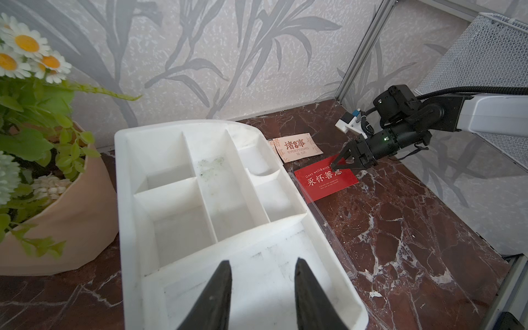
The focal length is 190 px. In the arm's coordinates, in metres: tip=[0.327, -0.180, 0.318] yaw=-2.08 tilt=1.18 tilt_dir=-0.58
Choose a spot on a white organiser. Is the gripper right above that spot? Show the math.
White organiser: at (211, 203)
Spot straight below the gripper: (243, 296)
Gap right in the image ≈ -0.043 m
Gap up in the image ≈ 0.086 m
Image right, in the arm's axes = (cos(yaw), sin(yaw)) = (cos(-2.08), sin(-2.08)) = (-0.487, -0.873)
Image up, in the arm's axes = (-sin(yaw), cos(yaw)) = (0.873, -0.487)
Move = gap right * image right + gap up * image up = -0.043 * (-0.487, -0.873) + 0.086 * (0.873, -0.487) = (0.096, -0.004) m
Target = tip + move = (0.327, -0.180) + (0.096, -0.004) = (0.423, -0.184) m
Length of the move = sqrt(0.096^2 + (-0.004)^2) = 0.096 m
Lined up (within 0.02 m)? 0.096 >= 0.02, so no
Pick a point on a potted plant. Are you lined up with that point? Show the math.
Potted plant: at (57, 193)
Spot straight below the gripper: (243, 296)
Gap right in the image ≈ -0.229 m
Gap up in the image ≈ 0.096 m
Image right, in the arm's axes = (cos(yaw), sin(yaw)) = (cos(-2.08), sin(-2.08)) = (-0.487, -0.873)
Image up, in the arm's axes = (-sin(yaw), cos(yaw)) = (0.873, -0.487)
Move = gap right * image right + gap up * image up = -0.229 * (-0.487, -0.873) + 0.096 * (0.873, -0.487) = (0.195, 0.153) m
Target = tip + move = (0.327, -0.180) + (0.195, 0.153) = (0.522, -0.027) m
Length of the move = sqrt(0.195^2 + 0.153^2) = 0.248 m
Lined up (within 0.02 m)? 0.248 >= 0.02, so no
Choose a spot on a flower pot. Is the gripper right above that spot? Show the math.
Flower pot: at (77, 220)
Spot straight below the gripper: (243, 296)
Gap right in the image ≈ -0.221 m
Gap up in the image ≈ 0.083 m
Image right, in the arm's axes = (cos(yaw), sin(yaw)) = (cos(-2.08), sin(-2.08)) = (-0.487, -0.873)
Image up, in the arm's axes = (-sin(yaw), cos(yaw)) = (0.873, -0.487)
Move = gap right * image right + gap up * image up = -0.221 * (-0.487, -0.873) + 0.083 * (0.873, -0.487) = (0.180, 0.153) m
Target = tip + move = (0.327, -0.180) + (0.180, 0.153) = (0.507, -0.027) m
Length of the move = sqrt(0.180^2 + 0.153^2) = 0.236 m
Lined up (within 0.02 m)? 0.236 >= 0.02, so no
